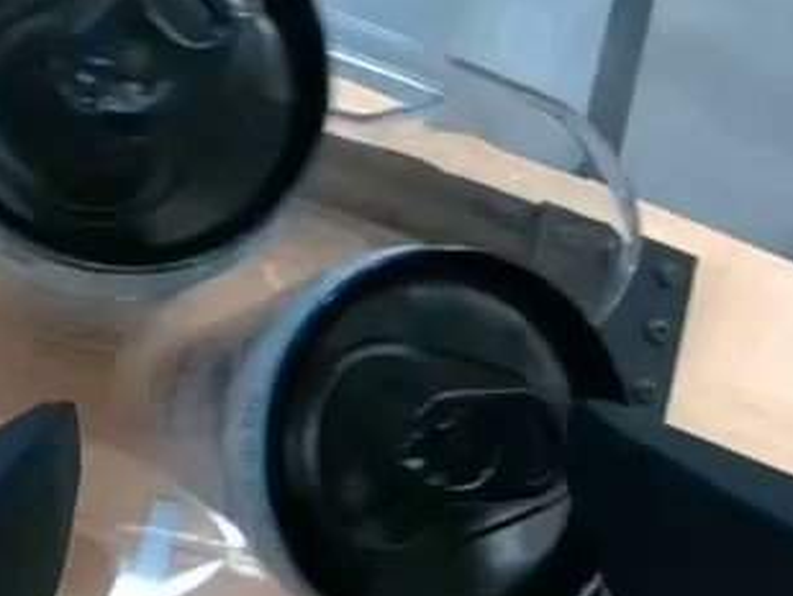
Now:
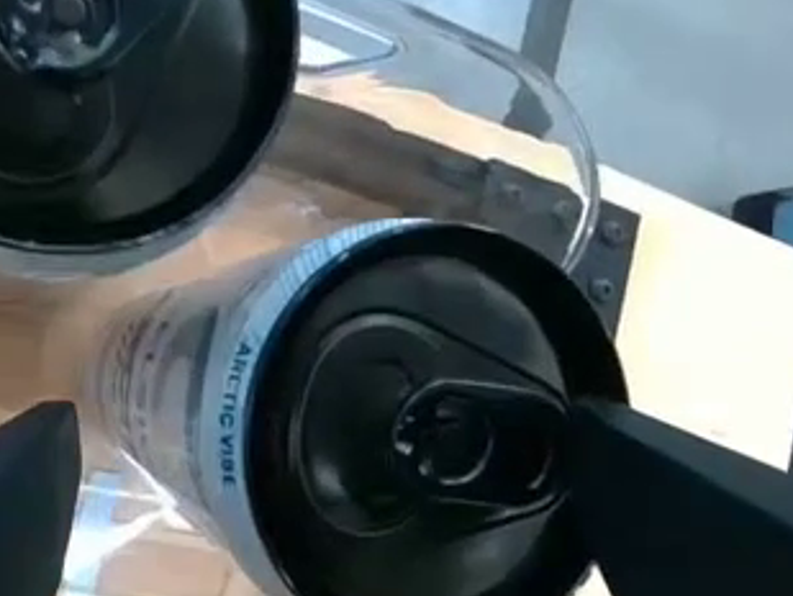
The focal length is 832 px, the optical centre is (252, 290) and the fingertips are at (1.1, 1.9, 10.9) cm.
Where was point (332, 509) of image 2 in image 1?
[355, 527]
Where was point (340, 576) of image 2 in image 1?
[368, 576]
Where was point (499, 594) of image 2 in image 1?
[517, 594]
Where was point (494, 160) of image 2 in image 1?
[545, 203]
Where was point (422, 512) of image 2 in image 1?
[437, 520]
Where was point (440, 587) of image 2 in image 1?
[462, 592]
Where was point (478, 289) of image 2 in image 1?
[486, 308]
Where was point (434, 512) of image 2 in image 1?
[447, 518]
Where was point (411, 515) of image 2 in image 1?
[428, 524]
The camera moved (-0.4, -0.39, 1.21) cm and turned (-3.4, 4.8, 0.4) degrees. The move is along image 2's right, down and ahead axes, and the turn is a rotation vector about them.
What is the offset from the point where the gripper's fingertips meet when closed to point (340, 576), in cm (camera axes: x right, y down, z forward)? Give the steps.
In image 1: (368, 576)
Lens distortion: small
With the camera's turn undone = (368, 576) rotated by (3.4, -4.8, -0.4) degrees = (298, 519)
Disparity in y = 519 − 576 = -57 px
Pixels from centre = 519 − 290 = 229 px
Depth = (focal length × move down − pixels from centre × move ahead) / disparity = (832 × (-0.39) − 229 × 1.21) / (-57) = (-324.48 − 277.09) / (-57) = -601.57 / (-57) = 10.6 cm
Right of the camera = (x − centre x) × depth / focal length = (340 − 252) × 10.6 / 832 = 1.1 cm
Down from the camera = (y − centre y) × depth / focal length = (576 − 290) × 10.6 / 832 = 3.6 cm
Offset = (right, down, depth) − fingertips = (1.1, 3.6, 10.6) − (1.1, 1.9, 10.9) = (0.0, 1.7, -0.3) cm
Between the fingers? maybe
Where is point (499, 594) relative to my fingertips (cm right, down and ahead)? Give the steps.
In image 1: (517, 594)
Lens distortion: small
With the camera's turn undone = (517, 594) rotated by (3.4, -4.8, -0.4) degrees = (440, 532)
Disparity in y = 532 − 594 = -62 px
Pixels from centre = 532 − 290 = 242 px
Depth = (focal length × move down − pixels from centre × move ahead) / disparity = (832 × (-0.39) − 242 × 1.21) / (-62) = (-324.48 − 292.82) / (-62) = -617.3 / (-62) = 10.0 cm
Right of the camera = (x − centre x) × depth / focal length = (499 − 252) × 10.0 / 832 = 3.0 cm
Down from the camera = (y − centre y) × depth / focal length = (594 − 290) × 10.0 / 832 = 3.7 cm
Offset = (right, down, depth) − fingertips = (3.0, 3.7, 10.0) − (1.1, 1.9, 10.9) = (1.9, 1.8, -0.9) cm
Between the fingers? maybe
